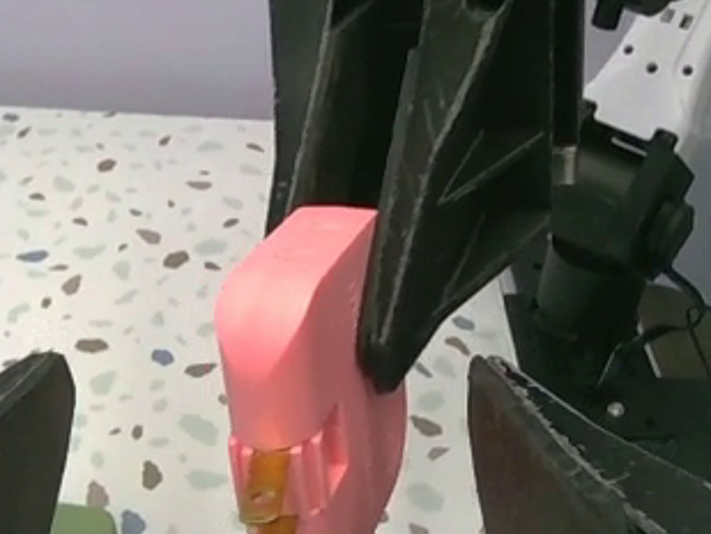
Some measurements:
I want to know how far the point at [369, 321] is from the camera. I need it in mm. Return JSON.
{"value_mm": 167}
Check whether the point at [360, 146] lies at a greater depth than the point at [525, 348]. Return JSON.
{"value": false}
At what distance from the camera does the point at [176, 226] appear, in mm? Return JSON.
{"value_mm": 657}
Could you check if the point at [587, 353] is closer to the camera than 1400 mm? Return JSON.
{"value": true}
